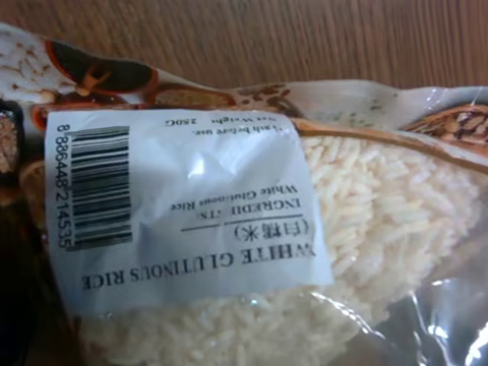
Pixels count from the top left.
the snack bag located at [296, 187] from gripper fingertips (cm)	4.9
